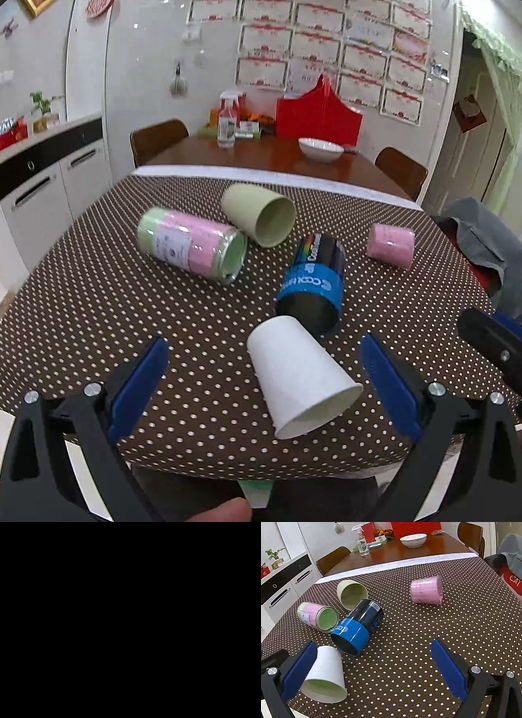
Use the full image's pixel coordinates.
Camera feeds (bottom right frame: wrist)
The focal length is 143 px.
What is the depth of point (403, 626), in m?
0.300
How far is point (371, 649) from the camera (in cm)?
27.4
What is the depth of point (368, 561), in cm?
78.3
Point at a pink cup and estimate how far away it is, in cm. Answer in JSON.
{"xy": [426, 593], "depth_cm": 29.9}
